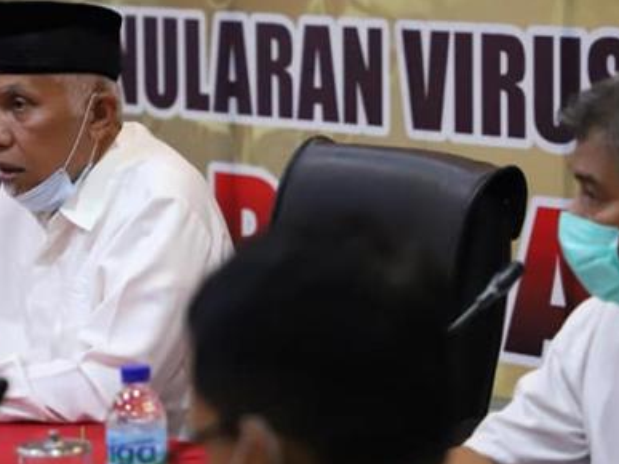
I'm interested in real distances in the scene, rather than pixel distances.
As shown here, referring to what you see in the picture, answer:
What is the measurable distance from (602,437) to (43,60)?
1631mm

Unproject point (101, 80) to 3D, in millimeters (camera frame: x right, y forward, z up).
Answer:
(-335, 5747, 244)

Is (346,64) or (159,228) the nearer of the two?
(159,228)

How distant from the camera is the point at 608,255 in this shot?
13.5ft

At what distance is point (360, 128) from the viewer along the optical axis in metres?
8.12

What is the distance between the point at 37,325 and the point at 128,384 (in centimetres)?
128

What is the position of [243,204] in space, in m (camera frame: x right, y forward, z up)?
(-0.16, 8.68, 0.07)

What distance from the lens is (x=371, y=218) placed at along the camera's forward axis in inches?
104

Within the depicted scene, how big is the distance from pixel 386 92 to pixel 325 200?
2.56 meters

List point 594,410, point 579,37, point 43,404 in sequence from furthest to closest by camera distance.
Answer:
point 579,37, point 43,404, point 594,410

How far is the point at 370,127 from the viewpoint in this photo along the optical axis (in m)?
8.08

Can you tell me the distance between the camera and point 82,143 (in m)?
5.69

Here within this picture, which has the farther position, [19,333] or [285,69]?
[285,69]

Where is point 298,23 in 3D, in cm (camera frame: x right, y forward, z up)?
(-3, 832, 49)

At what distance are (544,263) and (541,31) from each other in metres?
0.49

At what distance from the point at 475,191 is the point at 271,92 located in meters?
3.38

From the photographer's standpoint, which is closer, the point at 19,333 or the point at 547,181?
the point at 19,333

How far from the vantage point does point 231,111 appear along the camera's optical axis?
341 inches

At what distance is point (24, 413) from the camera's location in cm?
520

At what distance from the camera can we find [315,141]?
5.64 meters

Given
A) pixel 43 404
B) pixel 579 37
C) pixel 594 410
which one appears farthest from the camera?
pixel 579 37

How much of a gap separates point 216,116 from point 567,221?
455 centimetres

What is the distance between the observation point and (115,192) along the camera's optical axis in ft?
18.5
